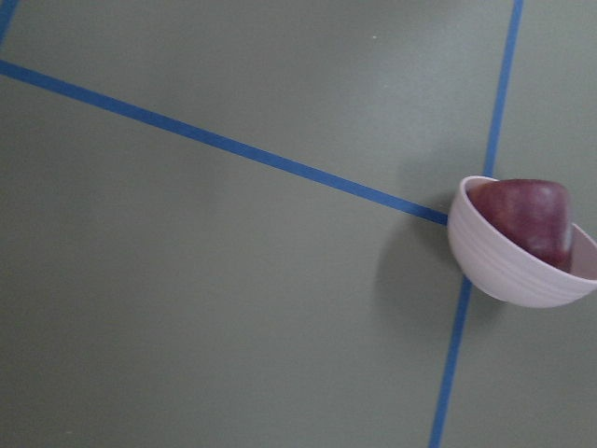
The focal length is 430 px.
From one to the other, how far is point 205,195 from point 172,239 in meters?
0.041

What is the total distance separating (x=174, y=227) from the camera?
0.321 m

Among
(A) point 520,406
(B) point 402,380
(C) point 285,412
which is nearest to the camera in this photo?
(C) point 285,412

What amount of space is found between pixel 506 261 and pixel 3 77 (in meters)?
0.379

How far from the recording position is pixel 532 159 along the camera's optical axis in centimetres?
39.9

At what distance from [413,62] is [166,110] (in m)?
0.215

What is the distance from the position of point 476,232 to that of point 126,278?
256mm

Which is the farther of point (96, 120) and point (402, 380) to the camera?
point (402, 380)

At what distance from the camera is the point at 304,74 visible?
35.4 cm

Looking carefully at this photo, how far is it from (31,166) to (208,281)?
0.148 metres

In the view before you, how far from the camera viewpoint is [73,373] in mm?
297

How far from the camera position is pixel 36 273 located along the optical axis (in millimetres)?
298

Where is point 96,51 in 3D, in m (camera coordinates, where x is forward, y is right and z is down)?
(0.319, -0.149, -0.129)

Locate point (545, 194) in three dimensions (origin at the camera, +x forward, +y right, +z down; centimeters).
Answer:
(32.9, 18.7, -2.4)

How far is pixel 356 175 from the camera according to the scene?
1.174 feet

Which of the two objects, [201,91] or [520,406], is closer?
[201,91]

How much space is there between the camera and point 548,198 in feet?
1.077

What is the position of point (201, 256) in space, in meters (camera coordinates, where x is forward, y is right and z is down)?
(0.323, -0.073, 0.023)

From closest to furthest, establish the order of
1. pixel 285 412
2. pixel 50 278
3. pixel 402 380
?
pixel 50 278 < pixel 285 412 < pixel 402 380

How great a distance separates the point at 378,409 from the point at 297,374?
73 mm

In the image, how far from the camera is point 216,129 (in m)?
0.334

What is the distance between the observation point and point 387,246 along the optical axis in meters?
0.358

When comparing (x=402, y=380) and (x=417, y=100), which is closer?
(x=402, y=380)
